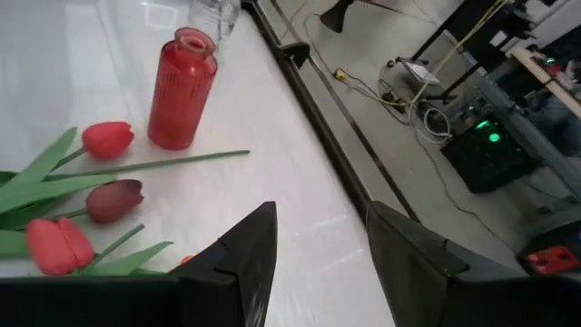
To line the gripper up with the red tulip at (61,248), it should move 18.2 cm left and 7.6 cm down.
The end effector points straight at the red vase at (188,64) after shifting 10.6 cm left and 4.8 cm up.
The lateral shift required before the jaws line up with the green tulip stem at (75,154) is 22.5 cm left.
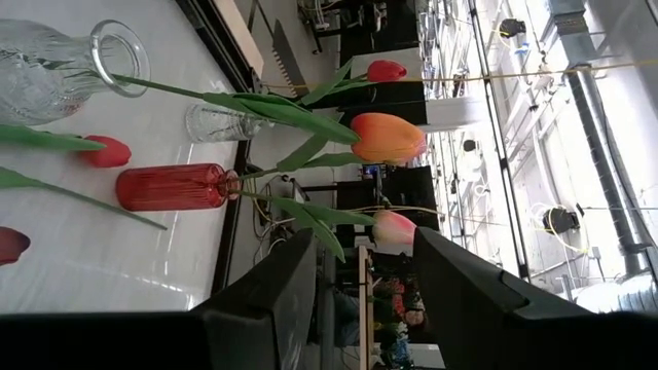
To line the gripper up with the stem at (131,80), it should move 15.3 cm left and 4.5 cm up.
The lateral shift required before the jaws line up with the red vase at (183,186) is 17.5 cm left.
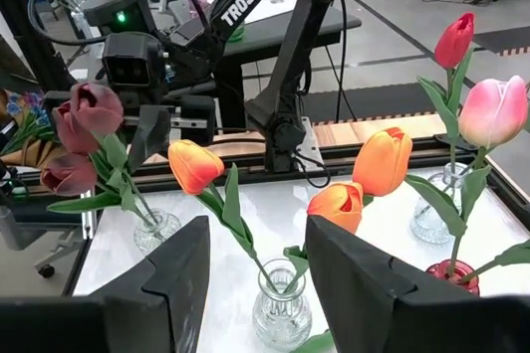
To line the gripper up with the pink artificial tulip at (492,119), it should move 15.6 cm right and 1.8 cm up.
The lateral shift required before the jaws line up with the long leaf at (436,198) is 15.7 cm right.
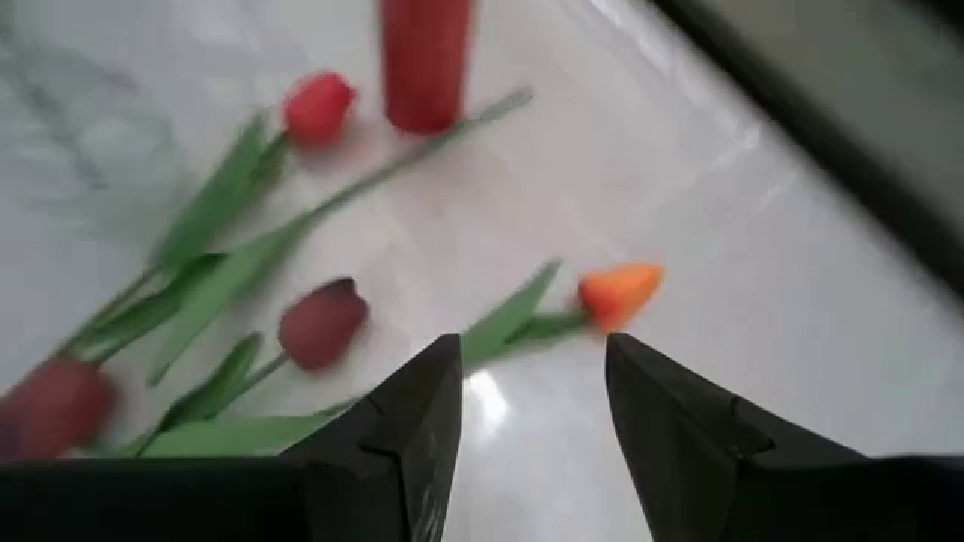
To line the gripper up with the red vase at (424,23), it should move 4.3 cm left and 8.7 cm up.
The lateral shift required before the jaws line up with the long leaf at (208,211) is 16.4 cm left.
